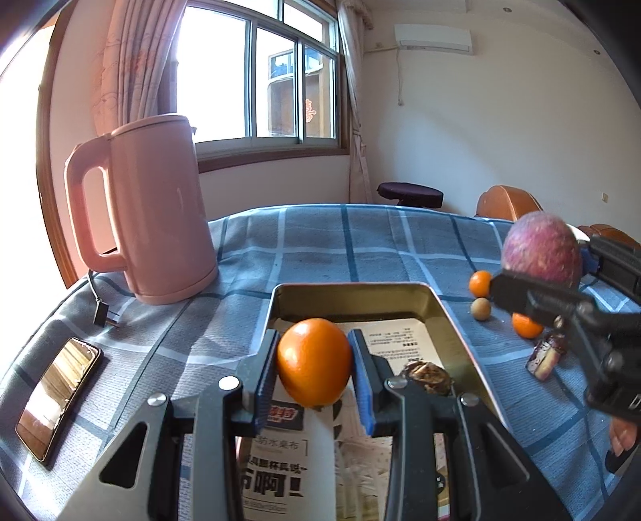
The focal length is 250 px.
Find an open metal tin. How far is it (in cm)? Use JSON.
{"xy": [446, 319], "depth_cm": 17.8}
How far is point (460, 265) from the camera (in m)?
0.336
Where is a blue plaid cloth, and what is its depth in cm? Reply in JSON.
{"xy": [361, 241], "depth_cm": 36.6}
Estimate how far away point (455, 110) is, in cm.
165.8
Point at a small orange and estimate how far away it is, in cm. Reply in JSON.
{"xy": [315, 361], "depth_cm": 9.0}
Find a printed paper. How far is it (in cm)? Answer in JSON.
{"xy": [397, 341], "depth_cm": 21.6}
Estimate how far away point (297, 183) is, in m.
1.640
